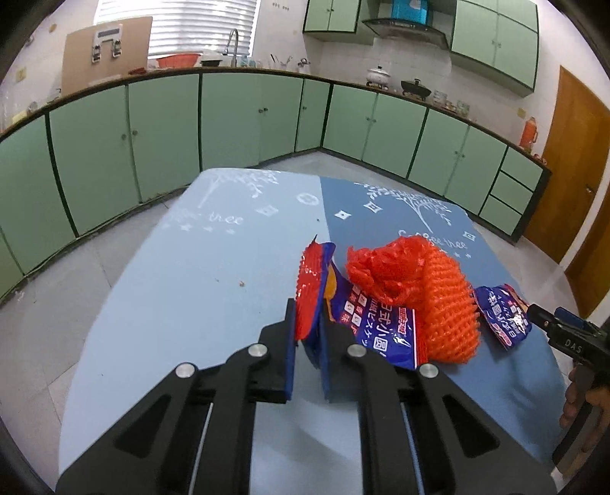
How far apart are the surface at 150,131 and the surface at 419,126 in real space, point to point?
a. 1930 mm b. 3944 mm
a
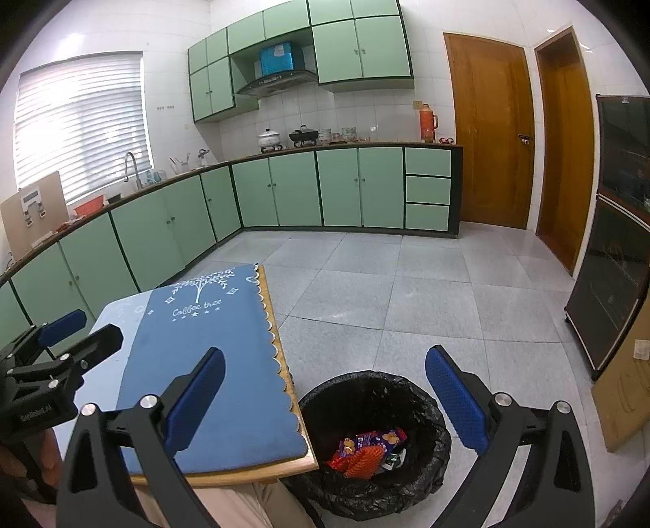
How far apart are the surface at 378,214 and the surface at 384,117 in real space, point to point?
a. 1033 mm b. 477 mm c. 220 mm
a
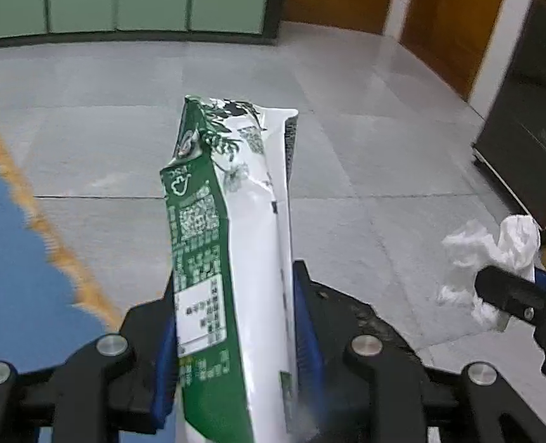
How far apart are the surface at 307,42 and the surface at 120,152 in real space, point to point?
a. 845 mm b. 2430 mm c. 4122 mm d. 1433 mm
d
